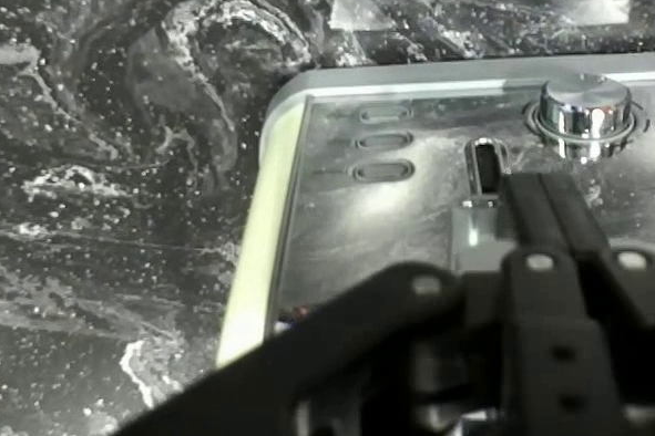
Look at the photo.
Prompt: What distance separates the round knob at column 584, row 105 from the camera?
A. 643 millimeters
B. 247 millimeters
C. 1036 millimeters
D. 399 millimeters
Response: B. 247 millimeters

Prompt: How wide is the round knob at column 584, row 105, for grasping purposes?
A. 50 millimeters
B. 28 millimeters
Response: B. 28 millimeters

